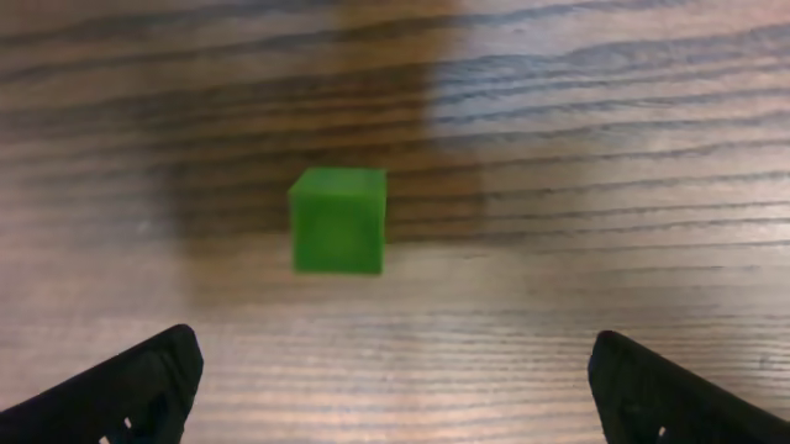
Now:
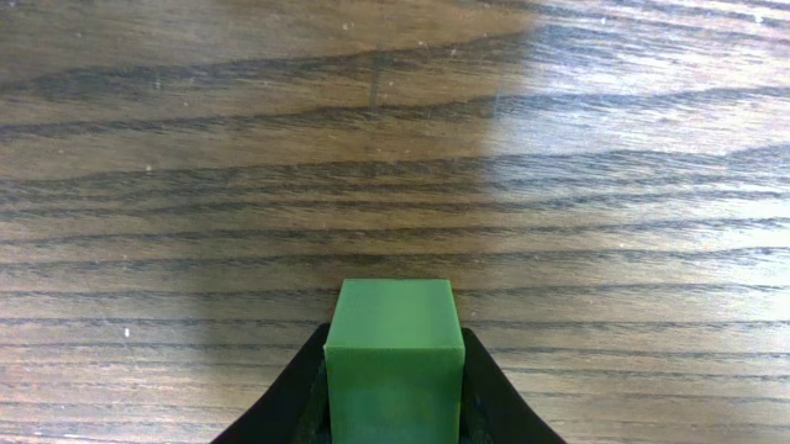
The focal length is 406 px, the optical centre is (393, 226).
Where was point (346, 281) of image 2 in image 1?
[308, 169]
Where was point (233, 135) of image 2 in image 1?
[211, 62]
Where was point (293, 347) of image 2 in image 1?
[269, 229]
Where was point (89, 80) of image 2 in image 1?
[104, 28]
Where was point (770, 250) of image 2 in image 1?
[609, 127]
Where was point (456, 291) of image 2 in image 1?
[388, 175]
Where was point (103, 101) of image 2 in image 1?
[114, 43]
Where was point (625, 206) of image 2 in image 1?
[499, 98]
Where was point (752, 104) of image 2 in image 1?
[576, 15]
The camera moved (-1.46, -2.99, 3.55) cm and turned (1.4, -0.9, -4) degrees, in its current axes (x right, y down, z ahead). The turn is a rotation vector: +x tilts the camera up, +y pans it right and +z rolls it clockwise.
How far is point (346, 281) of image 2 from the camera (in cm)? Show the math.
Match in image 1: (308, 169)
Lens distortion: small
With the camera's turn undone = (308, 169) rotated by (-1.4, 0.9, 4) degrees = (319, 174)
Parallax in y = 174 - 281 = -107 px
Pixels from centre = 174 - 226 = -52 px
Depth = (focal length · move down - pixels from centre · move ahead) / parallax = (406 · (-2.99) - (-52) · 3.55) / (-107) = (-1213.94 - (-184.6)) / (-107) = -1029.34 / (-107) = 9.6 cm
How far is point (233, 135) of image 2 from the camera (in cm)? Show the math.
Match in image 1: (211, 62)
Lens distortion: small
With the camera's turn undone = (211, 62) rotated by (-1.4, 0.9, 4) degrees = (232, 63)
Parallax in y = 63 - 135 = -72 px
Pixels from centre = 63 - 226 = -163 px
Depth = (focal length · move down - pixels from centre · move ahead) / parallax = (406 · (-2.99) - (-163) · 3.55) / (-72) = (-1213.94 - (-578.65)) / (-72) = -635.29 / (-72) = 8.8 cm
